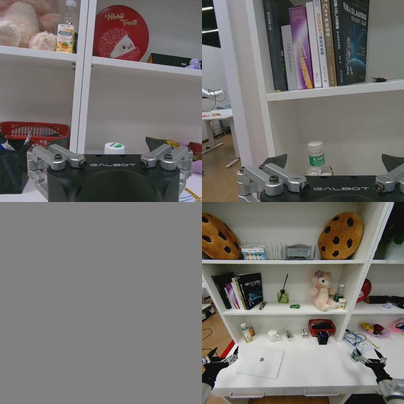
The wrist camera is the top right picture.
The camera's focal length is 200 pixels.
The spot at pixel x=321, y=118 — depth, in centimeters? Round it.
Depth: 70 cm.
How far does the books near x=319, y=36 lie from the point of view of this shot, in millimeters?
Maybe 490 mm.
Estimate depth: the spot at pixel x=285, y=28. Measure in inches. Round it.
It's 21 in away.
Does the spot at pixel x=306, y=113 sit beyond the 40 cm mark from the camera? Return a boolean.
True
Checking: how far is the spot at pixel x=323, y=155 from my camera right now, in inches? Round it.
Roughly 20 in.
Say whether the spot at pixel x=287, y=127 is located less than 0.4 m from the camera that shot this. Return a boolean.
False
